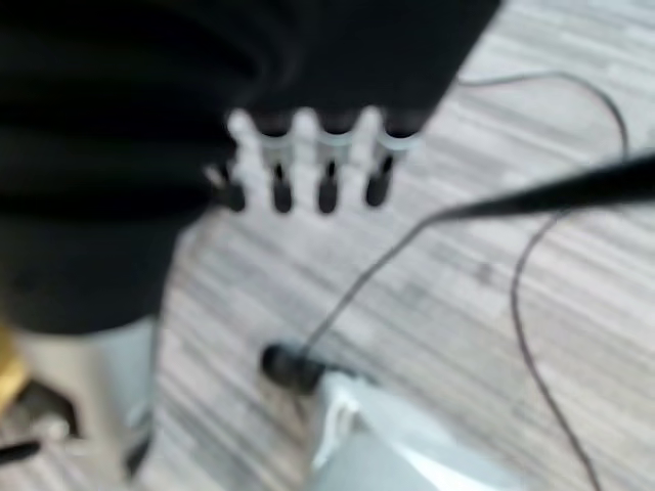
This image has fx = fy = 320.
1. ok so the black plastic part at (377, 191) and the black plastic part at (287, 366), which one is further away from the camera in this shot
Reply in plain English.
My answer is the black plastic part at (287, 366).
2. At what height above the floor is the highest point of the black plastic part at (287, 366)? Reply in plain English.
It reaches 26 millimeters.
